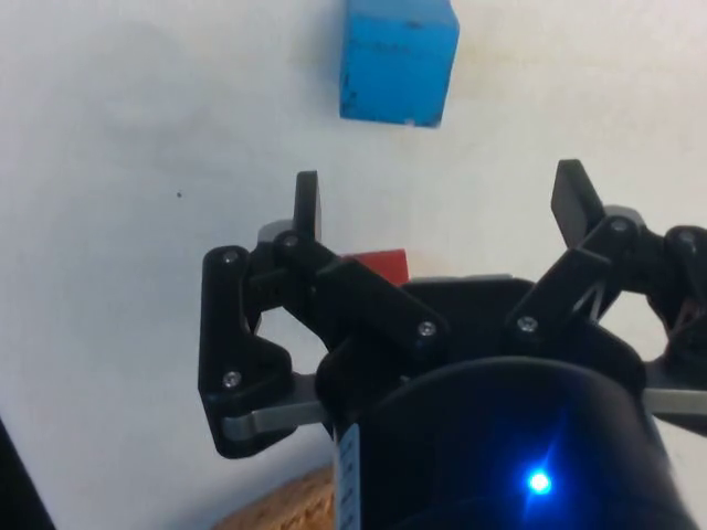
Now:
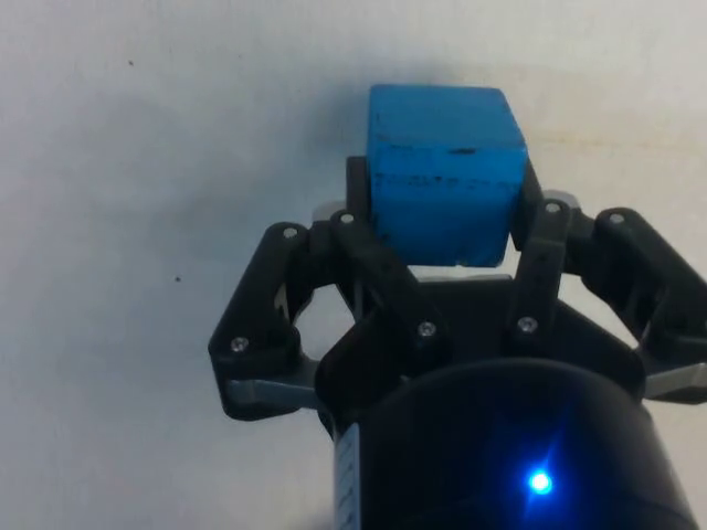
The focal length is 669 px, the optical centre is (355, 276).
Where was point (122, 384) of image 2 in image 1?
[132, 298]
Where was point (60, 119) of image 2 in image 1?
[77, 48]
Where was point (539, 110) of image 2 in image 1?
[486, 34]
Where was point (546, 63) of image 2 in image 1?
out of view
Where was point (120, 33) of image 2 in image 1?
out of view
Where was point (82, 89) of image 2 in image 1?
[95, 21]
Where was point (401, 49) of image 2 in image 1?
out of view
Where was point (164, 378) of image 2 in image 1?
[169, 292]
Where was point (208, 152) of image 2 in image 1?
[203, 77]
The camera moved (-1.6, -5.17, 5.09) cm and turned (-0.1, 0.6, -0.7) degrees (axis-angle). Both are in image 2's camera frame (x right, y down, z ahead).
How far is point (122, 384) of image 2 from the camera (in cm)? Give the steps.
Match in image 1: (132, 298)
Lens distortion: small
With the camera's turn undone = (132, 298) rotated by (0.1, -0.6, 0.7) degrees = (124, 294)
Shift in y = 294 - 384 = -90 px
Pixels from centre = 294 - 276 = 18 px
Depth = (focal length * move down - pixels from centre * move ahead) / shift = (669 * (-5.17) - 18 * 5.09) / (-90) = (-3458.73 - 91.62) / (-90) = -3550.35 / (-90) = 39.4 cm
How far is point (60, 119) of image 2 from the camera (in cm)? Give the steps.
Match in image 1: (77, 48)
Lens distortion: small
With the camera's turn undone = (77, 48) rotated by (0.1, -0.6, 0.7) degrees = (71, 42)
Shift in y = 42 - 119 = -77 px
Pixels from centre = 42 - 276 = -234 px
Depth = (focal length * move down - pixels from centre * move ahead) / shift = (669 * (-5.17) - (-234) * 5.09) / (-77) = (-3458.73 - (-1191.06)) / (-77) = -2267.67 / (-77) = 29.5 cm
